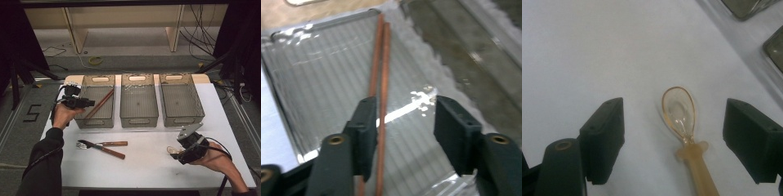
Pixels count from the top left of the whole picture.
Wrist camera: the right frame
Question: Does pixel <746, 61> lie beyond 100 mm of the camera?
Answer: Yes

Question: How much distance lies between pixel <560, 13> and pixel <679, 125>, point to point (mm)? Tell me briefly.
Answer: Roughly 168 mm.

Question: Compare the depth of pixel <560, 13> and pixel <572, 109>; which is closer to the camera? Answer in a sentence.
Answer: Pixel <572, 109> is closer.

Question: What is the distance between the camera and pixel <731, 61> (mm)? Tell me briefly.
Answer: Around 176 mm.

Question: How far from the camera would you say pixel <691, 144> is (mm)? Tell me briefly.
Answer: Somewhere near 149 mm.

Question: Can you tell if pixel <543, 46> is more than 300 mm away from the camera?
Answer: No

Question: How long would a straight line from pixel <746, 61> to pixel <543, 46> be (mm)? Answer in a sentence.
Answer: The distance is about 204 mm.

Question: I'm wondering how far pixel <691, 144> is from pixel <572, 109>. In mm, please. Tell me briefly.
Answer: Around 110 mm, point to point.

